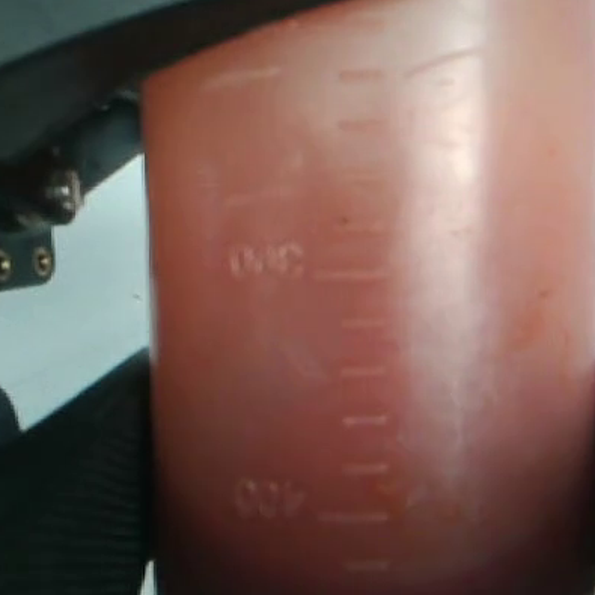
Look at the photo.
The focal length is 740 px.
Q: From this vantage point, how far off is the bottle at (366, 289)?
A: The camera is separated from the bottle at (366, 289) by 8.3 cm.
